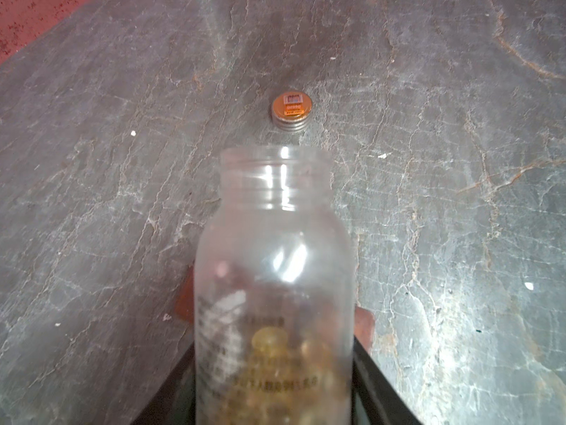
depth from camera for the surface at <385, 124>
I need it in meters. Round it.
0.23
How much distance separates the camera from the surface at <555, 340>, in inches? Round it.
6
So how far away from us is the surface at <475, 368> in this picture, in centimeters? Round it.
14
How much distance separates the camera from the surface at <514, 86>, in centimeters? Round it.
24
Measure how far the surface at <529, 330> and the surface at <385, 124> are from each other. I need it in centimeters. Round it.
17
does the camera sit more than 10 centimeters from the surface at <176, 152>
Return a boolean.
True
